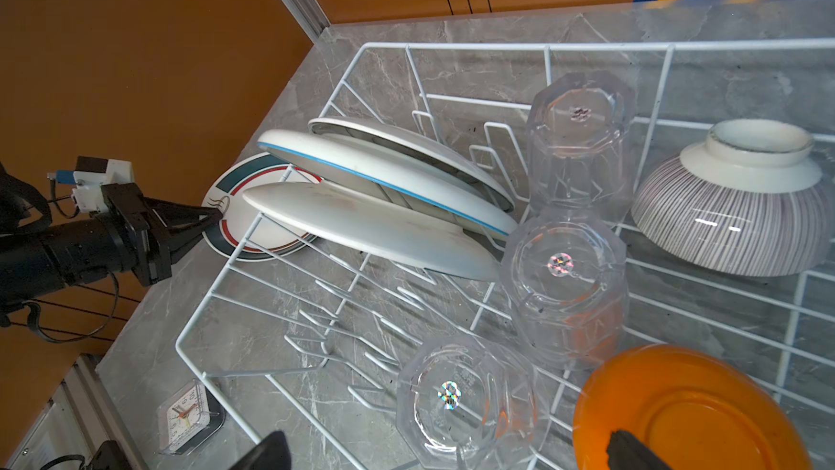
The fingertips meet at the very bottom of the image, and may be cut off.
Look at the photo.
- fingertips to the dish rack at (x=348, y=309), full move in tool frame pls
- left: 4.3 inches, down: 4.8 inches, forward: 9.7 inches
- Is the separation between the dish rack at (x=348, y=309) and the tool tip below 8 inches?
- no
